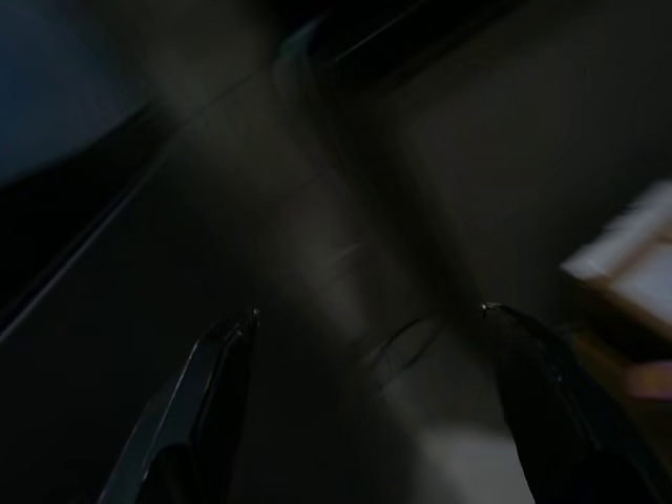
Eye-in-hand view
Let me know whether the surface at x=330, y=282 is farther from the camera than 30 cm.
Yes.
The surface at x=398, y=382 or the surface at x=195, y=392: which one is nearer the camera? Answer in a sentence.
That's the surface at x=195, y=392.
What's the camera depth reading for the surface at x=426, y=427, in cm? Answer in a sentence.
The camera is 85.4 cm from the surface at x=426, y=427.
Of the surface at x=552, y=363 and the surface at x=359, y=305, which one is farther from the camera? Answer in a sentence.
The surface at x=359, y=305 is further away.
The surface at x=359, y=305 from the surface at x=330, y=282, distance, in cm? Answer in a sentence.
They're about 7.1 cm apart.
Guess how far the surface at x=526, y=374 is from the lens. (Unit: cm) Tell me briefly.
About 8.6 cm from the camera.
